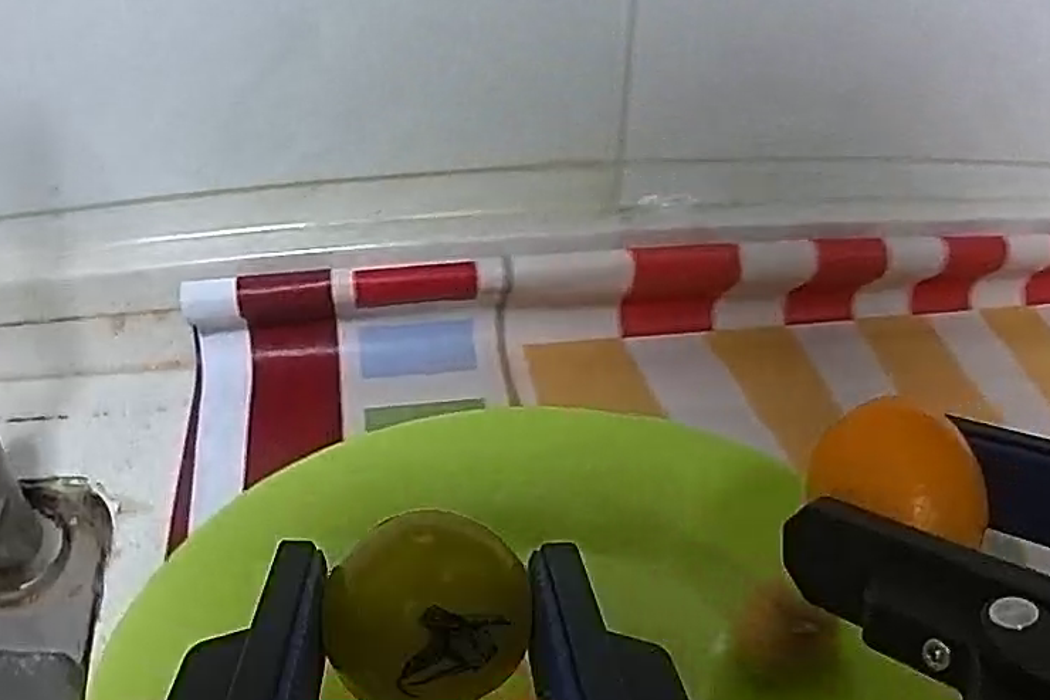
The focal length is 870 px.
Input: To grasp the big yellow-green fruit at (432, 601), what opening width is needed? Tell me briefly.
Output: I'd put it at 2.8 centimetres.
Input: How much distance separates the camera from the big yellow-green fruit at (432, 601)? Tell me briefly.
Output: 10.7 centimetres or so.
